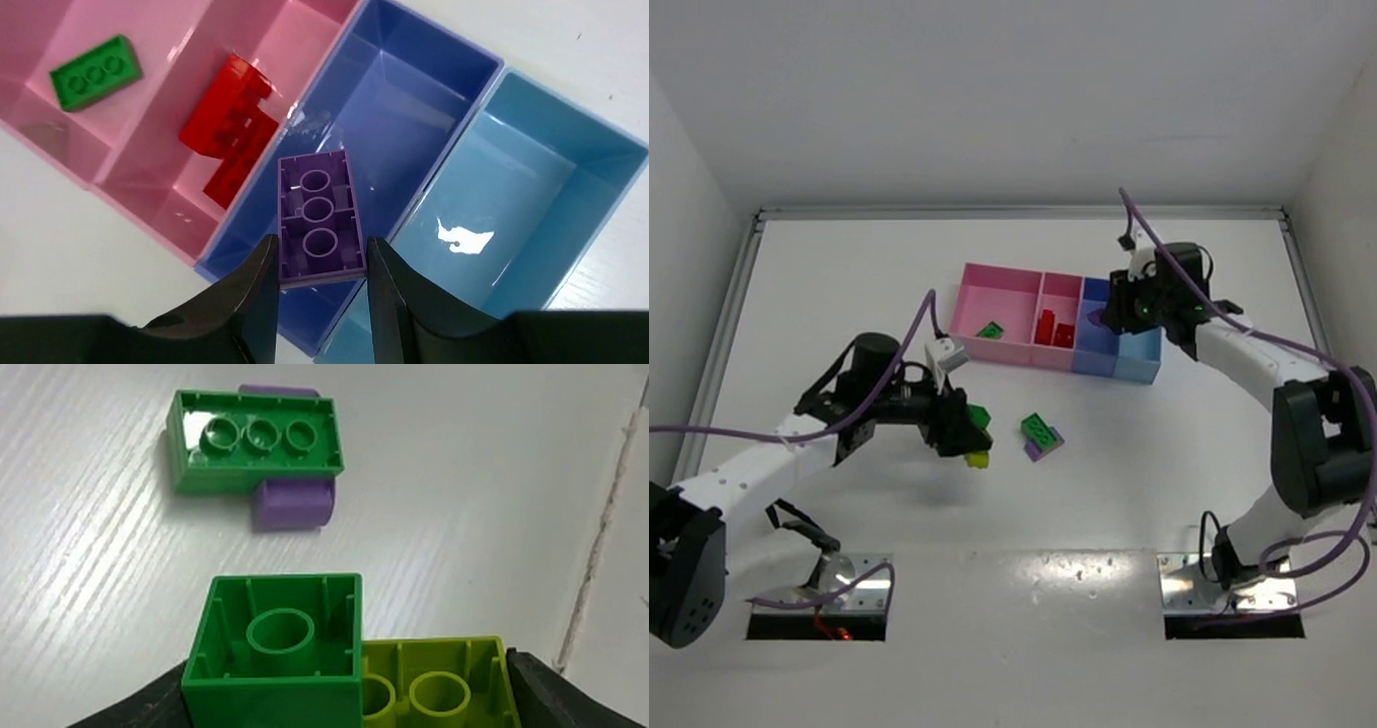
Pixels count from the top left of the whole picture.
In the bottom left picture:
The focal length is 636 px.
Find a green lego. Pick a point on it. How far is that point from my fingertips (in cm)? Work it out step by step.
Where the fingertips would meet: at (368, 666), depth: about 14.9 cm
Green lego: at (277, 660), depth: about 12.3 cm
Forward = object depth - fingertip depth = 12.3 - 14.9 = -2.6 cm
Right of the fingertips: about -1.6 cm
Down from the fingertips: about -0.4 cm
Total distance = sqrt(forward^2 + right^2 + down^2) = sqrt((-2.6)^2 + (-1.6)^2 + (-0.4)^2) = 3.1 cm
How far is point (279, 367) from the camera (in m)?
0.290
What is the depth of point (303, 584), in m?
0.138
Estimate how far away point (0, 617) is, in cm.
22.1
